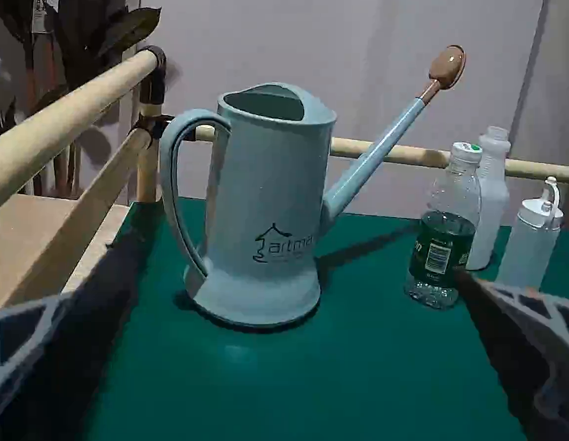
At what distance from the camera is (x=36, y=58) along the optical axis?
1.259 metres

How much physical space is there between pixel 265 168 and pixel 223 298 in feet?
0.442

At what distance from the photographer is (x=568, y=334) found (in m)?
0.076

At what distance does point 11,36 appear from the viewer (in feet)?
4.294

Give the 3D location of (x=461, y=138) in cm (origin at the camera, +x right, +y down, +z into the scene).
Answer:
(59.9, -26.8, 157.2)

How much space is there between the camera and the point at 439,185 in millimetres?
507

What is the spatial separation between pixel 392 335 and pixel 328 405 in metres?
0.122

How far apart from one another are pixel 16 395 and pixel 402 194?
1664 millimetres

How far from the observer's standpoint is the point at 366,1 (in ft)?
5.006

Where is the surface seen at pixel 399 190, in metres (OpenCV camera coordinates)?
(0.400, -0.096, 1.664)

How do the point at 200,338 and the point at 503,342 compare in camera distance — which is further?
the point at 200,338

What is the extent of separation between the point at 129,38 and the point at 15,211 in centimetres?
81.4

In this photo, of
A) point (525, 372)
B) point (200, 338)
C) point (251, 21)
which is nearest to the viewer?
point (525, 372)

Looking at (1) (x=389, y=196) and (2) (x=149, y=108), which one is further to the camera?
(1) (x=389, y=196)

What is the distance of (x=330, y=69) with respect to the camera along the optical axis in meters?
1.618

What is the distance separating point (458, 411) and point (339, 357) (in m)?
0.113

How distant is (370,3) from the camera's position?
1529 mm

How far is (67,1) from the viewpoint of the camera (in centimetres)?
119.2

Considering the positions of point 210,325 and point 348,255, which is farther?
point 348,255

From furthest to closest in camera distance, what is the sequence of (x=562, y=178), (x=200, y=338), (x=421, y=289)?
(x=562, y=178) → (x=421, y=289) → (x=200, y=338)

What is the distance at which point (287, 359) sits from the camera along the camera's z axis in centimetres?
44.4

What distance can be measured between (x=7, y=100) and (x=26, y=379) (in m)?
1.580

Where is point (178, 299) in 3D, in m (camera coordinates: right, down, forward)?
(-0.108, 0.082, 0.500)
